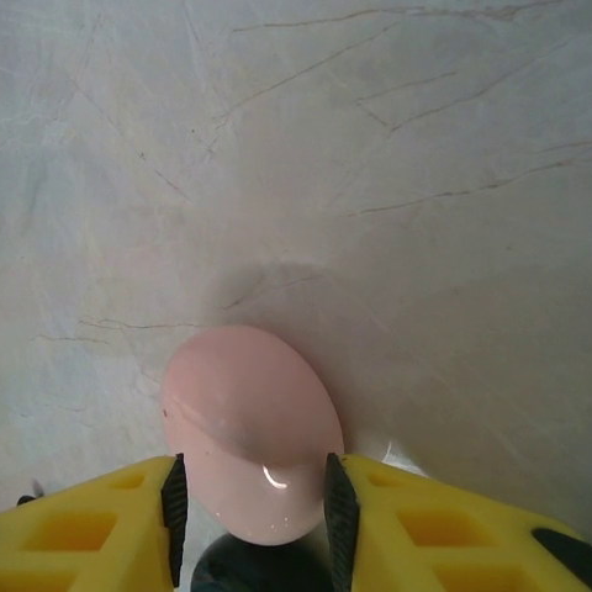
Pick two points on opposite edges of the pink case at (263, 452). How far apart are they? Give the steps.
Physical size: about 4.8 cm
Edges: (208, 329), (301, 537)
Apparent size = sqrt((301 - 208)^2 + (537 - 329)^2) = 228 px
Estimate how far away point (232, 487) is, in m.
0.099
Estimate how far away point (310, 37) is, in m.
0.090
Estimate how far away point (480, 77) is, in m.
0.072
